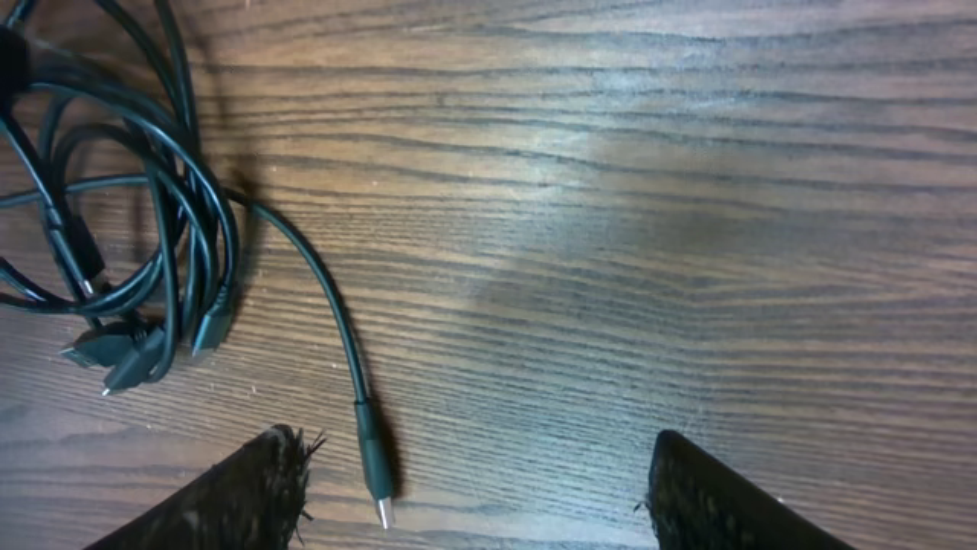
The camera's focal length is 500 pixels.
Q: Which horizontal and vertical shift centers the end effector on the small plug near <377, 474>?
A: The move is 4.2 centimetres left and 7.9 centimetres down.
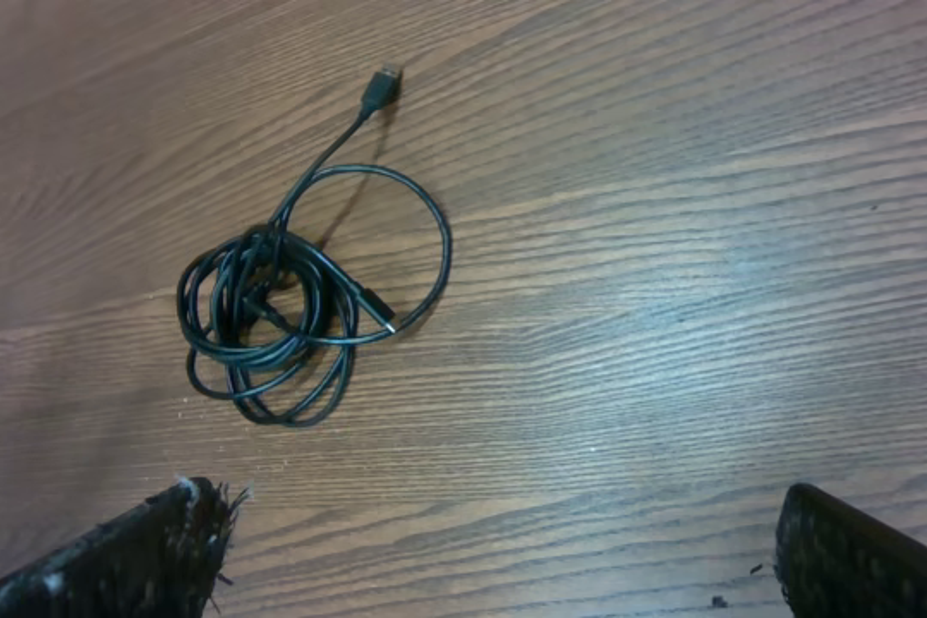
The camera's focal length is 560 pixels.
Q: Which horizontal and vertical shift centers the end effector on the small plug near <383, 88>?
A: The move is 8.3 centimetres left and 5.1 centimetres up.
